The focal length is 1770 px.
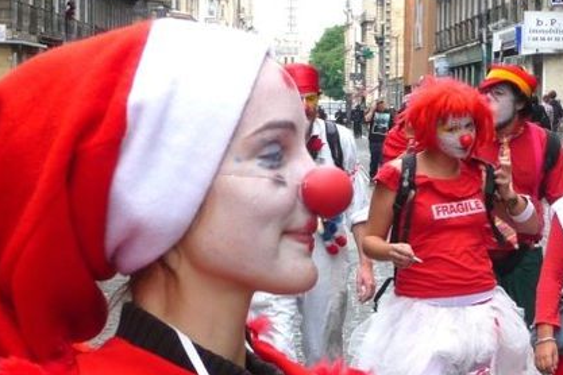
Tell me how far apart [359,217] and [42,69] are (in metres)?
5.34

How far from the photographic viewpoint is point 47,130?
190cm

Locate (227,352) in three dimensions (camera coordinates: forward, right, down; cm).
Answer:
(200, -6, 19)

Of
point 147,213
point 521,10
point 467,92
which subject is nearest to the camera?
point 147,213

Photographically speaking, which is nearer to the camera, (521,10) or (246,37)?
(246,37)

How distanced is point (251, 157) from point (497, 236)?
16.4ft

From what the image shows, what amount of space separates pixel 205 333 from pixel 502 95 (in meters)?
5.67

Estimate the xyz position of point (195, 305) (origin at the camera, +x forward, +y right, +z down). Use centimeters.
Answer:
(199, -10, 13)

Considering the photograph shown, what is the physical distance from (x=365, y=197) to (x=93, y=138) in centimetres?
605

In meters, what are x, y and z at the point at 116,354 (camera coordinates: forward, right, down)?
(1.94, -0.18, 0.18)

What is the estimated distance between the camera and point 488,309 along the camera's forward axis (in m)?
6.65

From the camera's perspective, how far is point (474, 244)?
6.66m

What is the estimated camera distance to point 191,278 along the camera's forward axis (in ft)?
6.54

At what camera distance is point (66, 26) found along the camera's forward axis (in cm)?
7639

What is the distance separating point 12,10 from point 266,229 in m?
63.2

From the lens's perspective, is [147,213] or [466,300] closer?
[147,213]

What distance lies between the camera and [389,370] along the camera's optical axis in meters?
6.47

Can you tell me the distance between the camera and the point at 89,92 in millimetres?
1914

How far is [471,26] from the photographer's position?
247 ft

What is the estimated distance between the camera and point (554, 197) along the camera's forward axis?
24.9 ft

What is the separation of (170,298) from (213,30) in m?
0.31

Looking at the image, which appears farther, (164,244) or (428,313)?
(428,313)

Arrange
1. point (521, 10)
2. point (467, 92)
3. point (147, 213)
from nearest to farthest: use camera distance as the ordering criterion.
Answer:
point (147, 213) → point (467, 92) → point (521, 10)
